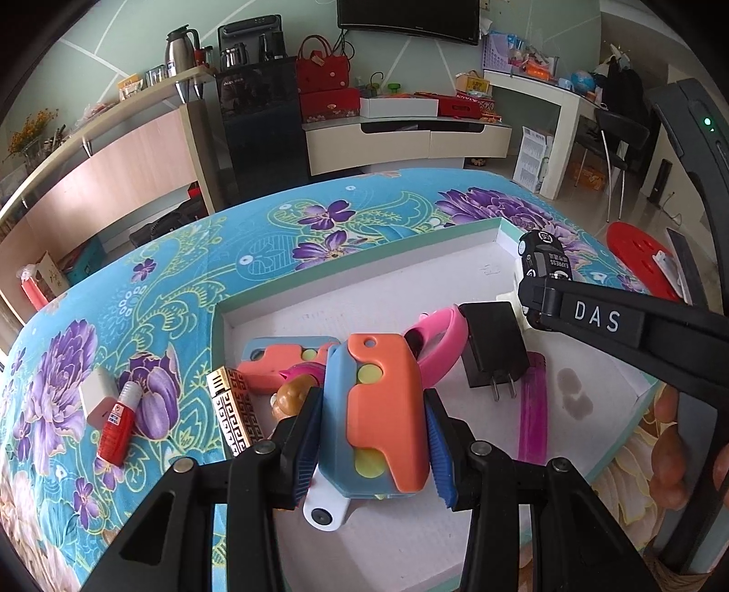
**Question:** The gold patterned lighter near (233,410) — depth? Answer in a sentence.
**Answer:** The distance from the camera to the gold patterned lighter near (233,410) comes out to 5.4 in.

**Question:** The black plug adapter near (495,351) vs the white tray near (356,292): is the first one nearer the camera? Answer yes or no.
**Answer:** yes

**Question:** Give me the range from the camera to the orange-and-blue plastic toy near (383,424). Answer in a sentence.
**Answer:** The z-distance from the camera to the orange-and-blue plastic toy near (383,424) is 3.7 in.

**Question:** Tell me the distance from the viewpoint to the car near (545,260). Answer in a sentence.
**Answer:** The distance from the camera to the car near (545,260) is 5.9 in.

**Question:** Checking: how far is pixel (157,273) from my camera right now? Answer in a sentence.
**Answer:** The camera sees pixel (157,273) at a depth of 10.3 in.

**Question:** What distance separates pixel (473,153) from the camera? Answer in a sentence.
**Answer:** Pixel (473,153) has a depth from the camera of 55.2 in.

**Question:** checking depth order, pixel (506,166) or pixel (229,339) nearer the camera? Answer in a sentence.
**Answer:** Of pixel (506,166) and pixel (229,339), the camera is closer to pixel (229,339).

